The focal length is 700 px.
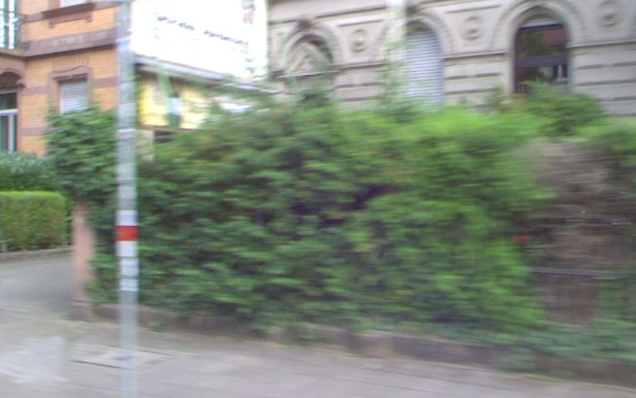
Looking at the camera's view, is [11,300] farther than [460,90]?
No

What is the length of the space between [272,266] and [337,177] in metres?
0.96

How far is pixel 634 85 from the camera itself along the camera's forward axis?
10.4 meters

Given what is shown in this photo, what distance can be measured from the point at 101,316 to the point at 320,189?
307 cm

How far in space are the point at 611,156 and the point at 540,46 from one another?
30.2ft

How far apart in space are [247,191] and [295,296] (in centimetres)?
103

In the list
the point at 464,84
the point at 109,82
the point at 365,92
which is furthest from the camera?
the point at 109,82

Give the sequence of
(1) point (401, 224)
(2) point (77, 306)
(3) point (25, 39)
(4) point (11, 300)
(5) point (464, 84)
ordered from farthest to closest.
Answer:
(3) point (25, 39)
(5) point (464, 84)
(4) point (11, 300)
(2) point (77, 306)
(1) point (401, 224)

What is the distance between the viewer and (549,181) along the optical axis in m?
5.37

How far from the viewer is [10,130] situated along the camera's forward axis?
18602 millimetres

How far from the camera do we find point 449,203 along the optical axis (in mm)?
5655

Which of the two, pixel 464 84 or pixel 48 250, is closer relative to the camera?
pixel 464 84

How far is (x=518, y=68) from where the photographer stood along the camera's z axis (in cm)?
1171

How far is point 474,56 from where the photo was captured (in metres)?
11.7

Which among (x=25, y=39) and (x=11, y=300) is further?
(x=25, y=39)

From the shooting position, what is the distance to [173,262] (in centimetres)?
721

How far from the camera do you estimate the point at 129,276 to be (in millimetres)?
7490

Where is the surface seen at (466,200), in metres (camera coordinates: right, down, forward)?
(1.18, 0.01, 5.53)

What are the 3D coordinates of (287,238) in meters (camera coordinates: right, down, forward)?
(-0.27, 0.35, 6.55)

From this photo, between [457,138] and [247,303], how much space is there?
2.41m

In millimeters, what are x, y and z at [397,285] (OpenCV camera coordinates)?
(674, 700, 5892)

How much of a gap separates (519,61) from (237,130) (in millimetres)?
6914

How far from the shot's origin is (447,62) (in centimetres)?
1202
